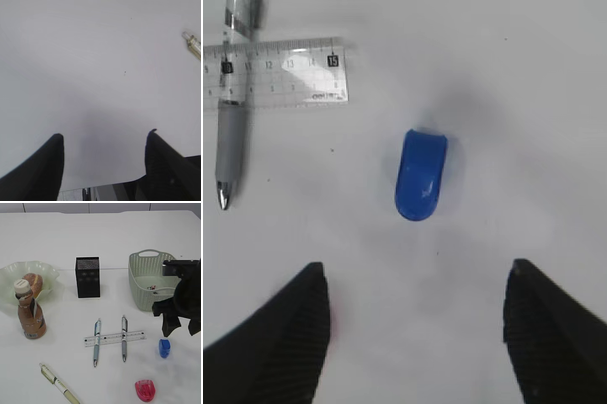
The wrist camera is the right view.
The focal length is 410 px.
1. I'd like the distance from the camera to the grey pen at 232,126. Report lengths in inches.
8.0 inches
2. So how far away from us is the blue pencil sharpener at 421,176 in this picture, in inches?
6.9 inches
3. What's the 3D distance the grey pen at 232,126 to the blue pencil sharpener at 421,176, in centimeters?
9.8 centimeters
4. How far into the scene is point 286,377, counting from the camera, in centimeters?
8.6 centimeters
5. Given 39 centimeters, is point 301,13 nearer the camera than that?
Yep
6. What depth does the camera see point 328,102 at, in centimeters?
19.7 centimeters
